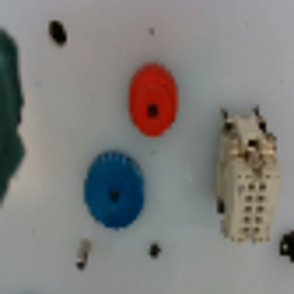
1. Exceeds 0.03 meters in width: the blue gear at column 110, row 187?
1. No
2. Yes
2. Yes
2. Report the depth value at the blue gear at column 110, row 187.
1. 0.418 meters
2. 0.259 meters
2. 0.259 meters
